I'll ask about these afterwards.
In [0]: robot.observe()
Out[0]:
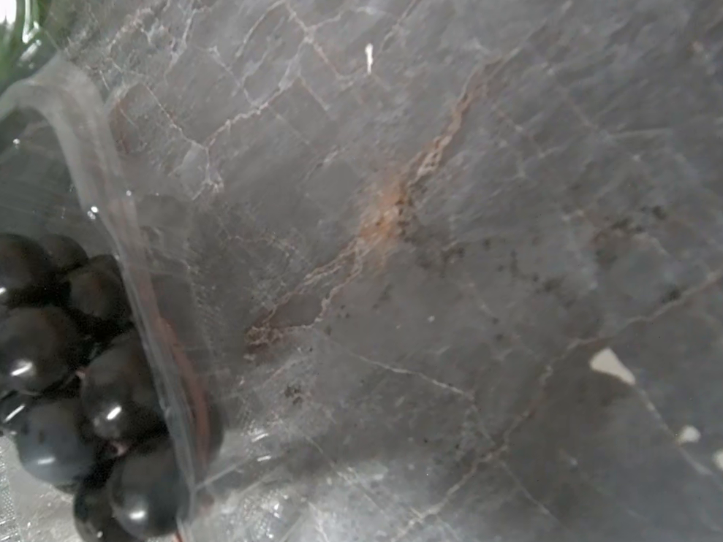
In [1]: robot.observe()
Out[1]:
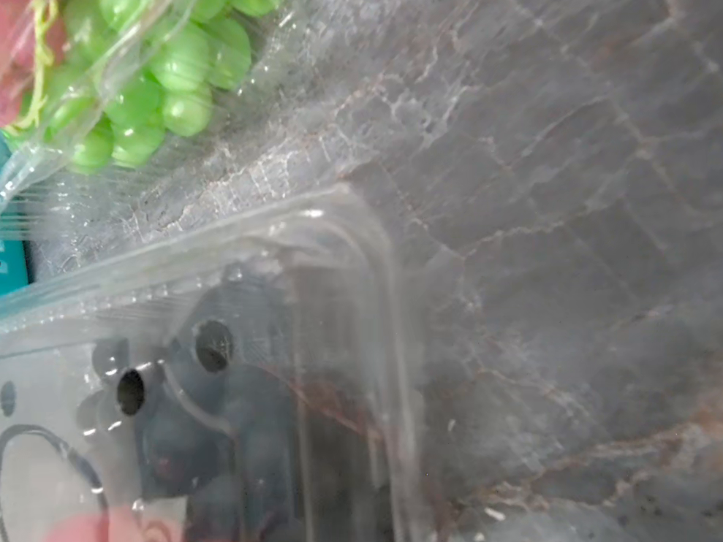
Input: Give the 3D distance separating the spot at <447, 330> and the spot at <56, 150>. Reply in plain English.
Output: They're about 12.3 cm apart.
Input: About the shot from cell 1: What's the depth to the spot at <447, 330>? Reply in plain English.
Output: 13.4 cm.
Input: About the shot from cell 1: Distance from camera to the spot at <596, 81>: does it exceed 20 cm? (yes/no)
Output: no
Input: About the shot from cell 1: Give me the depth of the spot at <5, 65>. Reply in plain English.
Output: 12.5 cm from the camera.
